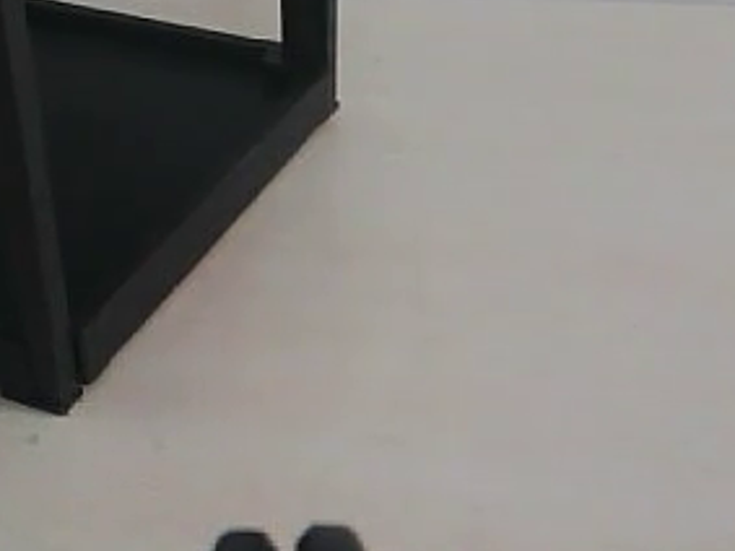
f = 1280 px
Q1. Camera distance of the rack near (29, 74)? In m, please. Just the number.
A1. 0.342

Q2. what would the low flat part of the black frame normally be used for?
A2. it's normally used as a shelf for holding or storing things.

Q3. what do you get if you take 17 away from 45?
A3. 45 minus 17 is 28.

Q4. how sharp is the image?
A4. a bit soft and blurry

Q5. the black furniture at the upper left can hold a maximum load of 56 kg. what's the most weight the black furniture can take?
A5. 56 kg

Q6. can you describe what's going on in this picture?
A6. a black piece of furniture with upright posts and a low flat shelf stands at the upper left on a pale, plain floor. most of the rest of the view is empty floor. two dark rounded tips, probably the gripper's fingers, poke in at the bottom edge.

